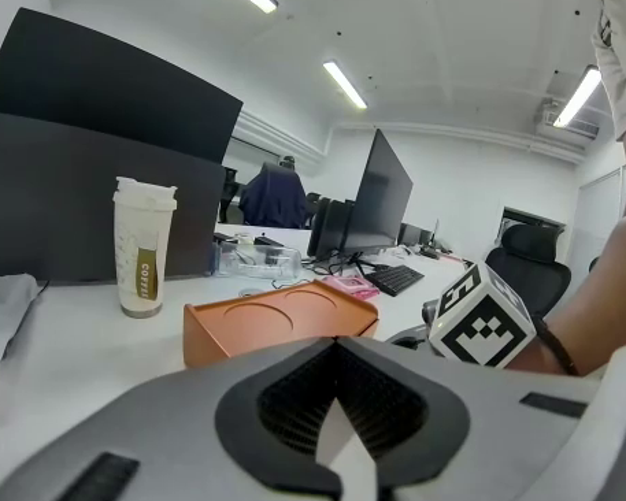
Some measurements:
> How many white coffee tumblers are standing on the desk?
There is one white coffee tumbler on the desk.
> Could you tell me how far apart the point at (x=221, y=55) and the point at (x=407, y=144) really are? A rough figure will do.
approximately 3.6 m
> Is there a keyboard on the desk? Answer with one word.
Yes
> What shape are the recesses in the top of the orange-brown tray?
Round, like circles.
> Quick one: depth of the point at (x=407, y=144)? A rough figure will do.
approximately 3.4 m
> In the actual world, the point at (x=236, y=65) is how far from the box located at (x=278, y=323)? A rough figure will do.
approximately 3.9 m
